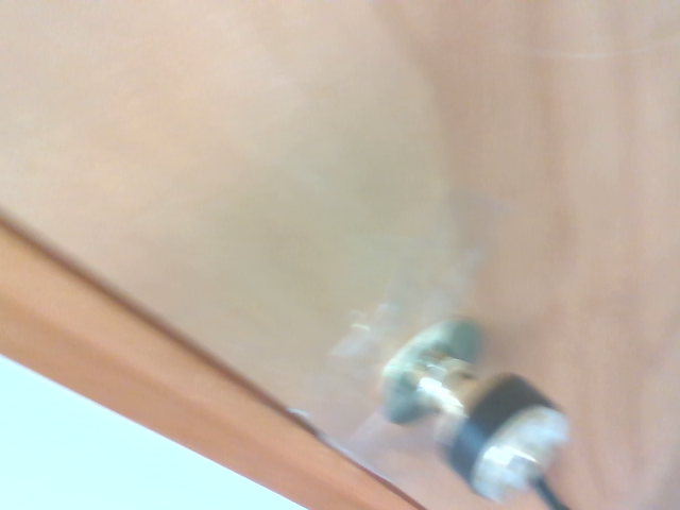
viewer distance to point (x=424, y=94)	0.292 metres
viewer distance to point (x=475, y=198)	0.341 metres
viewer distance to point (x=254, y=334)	0.316 metres
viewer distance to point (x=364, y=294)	0.339 metres
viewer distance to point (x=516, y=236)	0.374 metres
